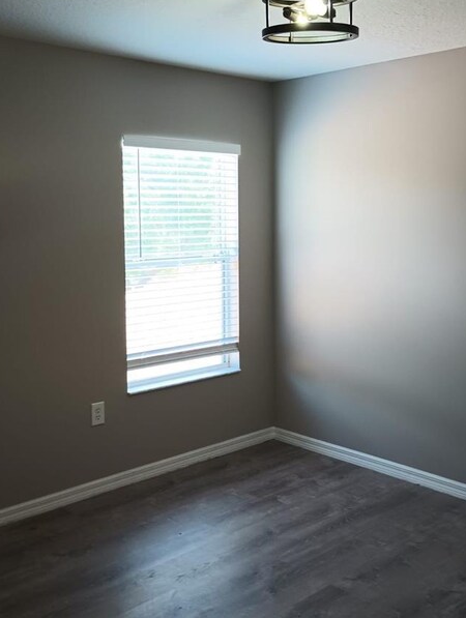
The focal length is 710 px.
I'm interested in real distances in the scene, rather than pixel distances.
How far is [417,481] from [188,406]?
143 centimetres

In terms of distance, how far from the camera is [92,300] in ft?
12.8

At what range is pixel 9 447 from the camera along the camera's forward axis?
368cm

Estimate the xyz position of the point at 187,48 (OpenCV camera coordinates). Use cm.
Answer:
(-24, -136, 364)

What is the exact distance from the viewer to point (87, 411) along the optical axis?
13.0ft

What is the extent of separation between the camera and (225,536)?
3516 millimetres

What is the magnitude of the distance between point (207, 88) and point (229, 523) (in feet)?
8.30

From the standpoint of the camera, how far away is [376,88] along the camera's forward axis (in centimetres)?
404

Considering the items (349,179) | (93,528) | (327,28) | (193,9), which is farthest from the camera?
(349,179)

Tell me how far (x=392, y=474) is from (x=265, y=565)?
4.19ft

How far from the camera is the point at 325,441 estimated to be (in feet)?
15.2

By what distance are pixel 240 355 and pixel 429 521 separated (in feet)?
5.33

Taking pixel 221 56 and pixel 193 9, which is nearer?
pixel 193 9

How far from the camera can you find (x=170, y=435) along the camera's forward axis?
14.3ft

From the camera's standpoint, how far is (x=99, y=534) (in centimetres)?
356

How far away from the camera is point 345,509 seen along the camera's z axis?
149 inches

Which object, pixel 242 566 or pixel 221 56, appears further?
pixel 221 56

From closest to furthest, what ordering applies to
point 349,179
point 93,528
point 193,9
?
point 193,9
point 93,528
point 349,179

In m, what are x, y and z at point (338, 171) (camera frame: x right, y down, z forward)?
(0.65, -0.85, 4.33)

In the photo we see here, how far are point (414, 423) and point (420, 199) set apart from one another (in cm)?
129

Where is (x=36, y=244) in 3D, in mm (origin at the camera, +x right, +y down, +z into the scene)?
(-1003, -331, 3649)

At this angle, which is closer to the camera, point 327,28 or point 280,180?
point 327,28

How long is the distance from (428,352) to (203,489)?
1.48 metres
